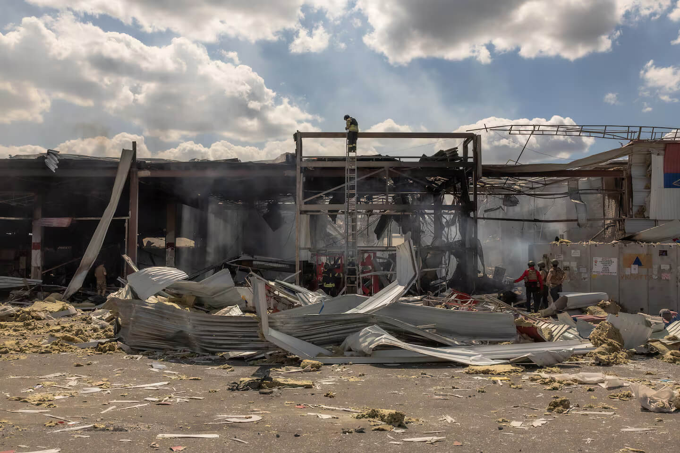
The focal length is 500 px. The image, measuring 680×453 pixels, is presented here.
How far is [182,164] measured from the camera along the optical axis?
18.4 meters

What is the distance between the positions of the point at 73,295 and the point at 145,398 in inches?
547

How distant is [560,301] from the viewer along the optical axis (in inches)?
474

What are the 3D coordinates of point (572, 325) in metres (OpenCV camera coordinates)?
(4.67, 1.98, 10.11)

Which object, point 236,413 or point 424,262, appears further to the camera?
point 424,262

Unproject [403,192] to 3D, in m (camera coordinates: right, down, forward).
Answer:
(2.39, -1.29, 18.78)

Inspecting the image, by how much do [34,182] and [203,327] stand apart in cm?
1493

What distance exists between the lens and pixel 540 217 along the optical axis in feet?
123

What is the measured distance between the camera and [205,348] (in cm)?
844

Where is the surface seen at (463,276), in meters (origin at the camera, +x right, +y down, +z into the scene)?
(4.39, 1.78, 17.89)

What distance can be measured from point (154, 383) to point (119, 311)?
295 cm

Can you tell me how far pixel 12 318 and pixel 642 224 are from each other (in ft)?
65.9

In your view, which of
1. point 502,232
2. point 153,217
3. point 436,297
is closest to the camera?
point 436,297

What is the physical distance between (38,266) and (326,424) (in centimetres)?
1789

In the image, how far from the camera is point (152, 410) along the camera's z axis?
5301 millimetres

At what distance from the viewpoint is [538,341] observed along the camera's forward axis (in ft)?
29.3

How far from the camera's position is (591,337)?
8719 millimetres

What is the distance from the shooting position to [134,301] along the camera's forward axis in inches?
348

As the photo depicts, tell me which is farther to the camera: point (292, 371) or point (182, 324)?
point (182, 324)

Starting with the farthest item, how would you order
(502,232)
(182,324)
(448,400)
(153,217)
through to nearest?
(502,232) → (153,217) → (182,324) → (448,400)

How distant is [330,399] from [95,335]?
651 cm

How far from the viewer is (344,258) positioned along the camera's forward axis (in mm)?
16422
